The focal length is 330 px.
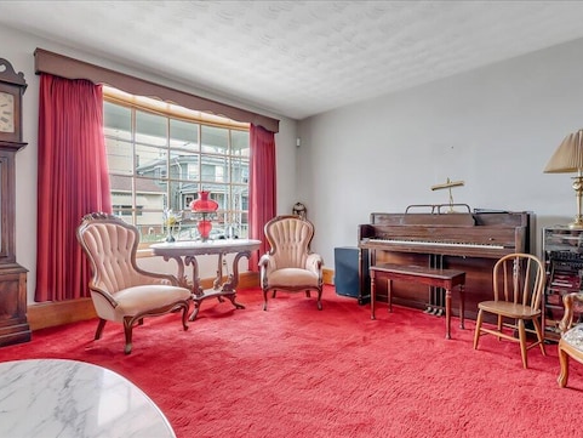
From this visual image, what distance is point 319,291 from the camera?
3695 mm

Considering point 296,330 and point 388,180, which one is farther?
point 388,180

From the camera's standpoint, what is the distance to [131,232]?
315cm

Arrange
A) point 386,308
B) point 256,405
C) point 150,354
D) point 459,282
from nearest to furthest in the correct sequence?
point 256,405 < point 150,354 < point 459,282 < point 386,308

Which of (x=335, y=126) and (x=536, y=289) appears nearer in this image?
(x=536, y=289)

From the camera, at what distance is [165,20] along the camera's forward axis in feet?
9.01

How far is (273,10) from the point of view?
2.61 metres

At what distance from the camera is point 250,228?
486 centimetres

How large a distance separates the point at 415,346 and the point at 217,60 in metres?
3.28

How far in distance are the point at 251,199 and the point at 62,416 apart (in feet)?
12.8

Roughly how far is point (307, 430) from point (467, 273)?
2.46 meters

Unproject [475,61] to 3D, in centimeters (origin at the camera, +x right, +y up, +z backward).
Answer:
(193, 165, -344)

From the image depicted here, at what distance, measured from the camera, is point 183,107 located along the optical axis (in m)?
4.10

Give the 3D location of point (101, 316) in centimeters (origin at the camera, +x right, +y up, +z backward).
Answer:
(-152, -77, -268)

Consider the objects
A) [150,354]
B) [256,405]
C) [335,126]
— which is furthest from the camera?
[335,126]

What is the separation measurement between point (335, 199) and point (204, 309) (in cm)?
246

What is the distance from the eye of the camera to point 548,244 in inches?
106

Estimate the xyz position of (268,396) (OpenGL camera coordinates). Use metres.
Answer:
(-0.13, -1.02, -1.92)

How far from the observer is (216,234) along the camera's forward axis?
14.3ft

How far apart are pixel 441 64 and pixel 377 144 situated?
1245mm

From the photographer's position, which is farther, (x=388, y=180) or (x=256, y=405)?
(x=388, y=180)

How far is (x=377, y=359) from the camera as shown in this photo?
2.39m

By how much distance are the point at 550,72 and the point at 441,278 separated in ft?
7.54
